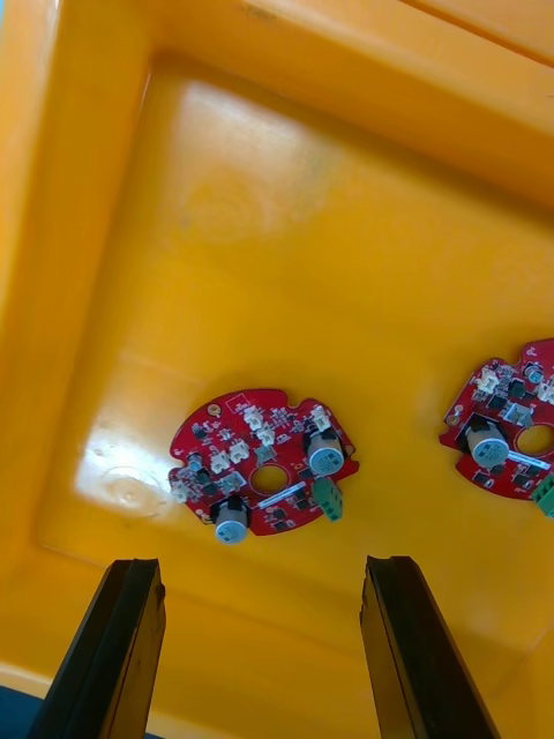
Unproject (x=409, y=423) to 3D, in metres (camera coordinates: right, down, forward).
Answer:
(0.071, 0.032, 0.226)

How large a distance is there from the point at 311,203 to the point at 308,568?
0.652 feet

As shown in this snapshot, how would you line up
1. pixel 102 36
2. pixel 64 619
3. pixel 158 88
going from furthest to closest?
pixel 64 619, pixel 158 88, pixel 102 36

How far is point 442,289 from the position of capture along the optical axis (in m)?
0.204

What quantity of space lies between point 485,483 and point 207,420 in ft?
0.478

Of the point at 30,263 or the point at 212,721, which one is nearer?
the point at 30,263

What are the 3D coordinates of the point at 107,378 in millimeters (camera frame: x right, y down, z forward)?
(-80, 10, 229)

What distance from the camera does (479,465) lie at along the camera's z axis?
22.8cm

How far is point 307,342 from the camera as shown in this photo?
216 millimetres

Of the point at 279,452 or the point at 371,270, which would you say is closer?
the point at 371,270

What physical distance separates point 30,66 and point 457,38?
0.122 metres

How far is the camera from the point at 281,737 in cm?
22.9

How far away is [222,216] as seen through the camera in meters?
0.201

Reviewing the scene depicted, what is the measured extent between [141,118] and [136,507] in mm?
197

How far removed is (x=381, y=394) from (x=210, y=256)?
0.344ft

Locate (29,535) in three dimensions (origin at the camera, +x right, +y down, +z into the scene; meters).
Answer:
(-0.135, 0.101, 0.257)

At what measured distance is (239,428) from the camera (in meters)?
0.220

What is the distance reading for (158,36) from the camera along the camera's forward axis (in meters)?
0.169

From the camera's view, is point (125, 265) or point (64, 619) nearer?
point (125, 265)

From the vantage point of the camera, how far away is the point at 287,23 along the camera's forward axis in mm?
125

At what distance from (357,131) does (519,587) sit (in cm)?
25.8

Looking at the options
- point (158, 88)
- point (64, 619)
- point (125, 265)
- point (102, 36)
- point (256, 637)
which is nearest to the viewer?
point (102, 36)

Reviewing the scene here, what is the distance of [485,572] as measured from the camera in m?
0.254
